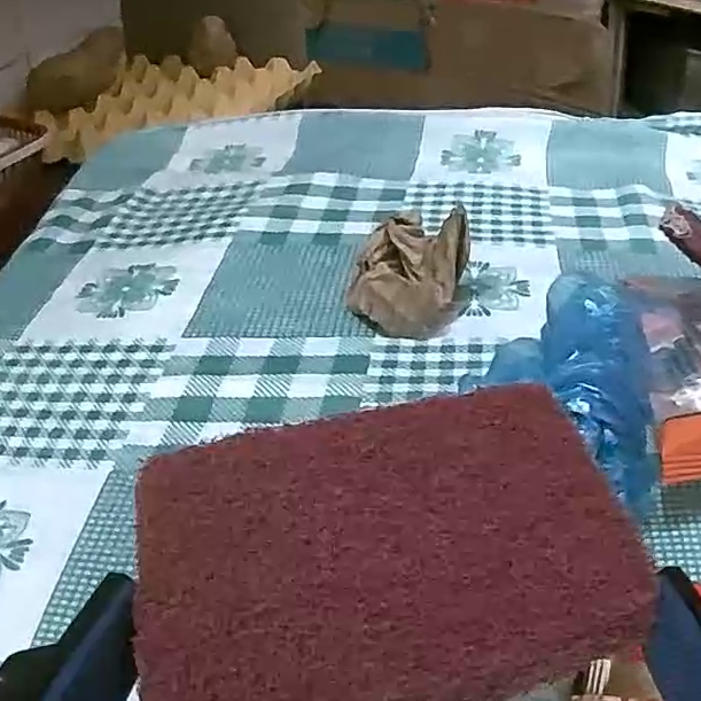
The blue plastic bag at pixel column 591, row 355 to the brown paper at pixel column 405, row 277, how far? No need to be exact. The distance of the blue plastic bag at pixel column 591, row 355 from the brown paper at pixel column 405, row 277 is about 3 inches.
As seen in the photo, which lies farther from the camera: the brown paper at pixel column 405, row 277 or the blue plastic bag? Comparing the brown paper at pixel column 405, row 277 with the blue plastic bag, the object at greater depth is the brown paper.
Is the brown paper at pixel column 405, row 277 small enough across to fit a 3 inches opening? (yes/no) yes
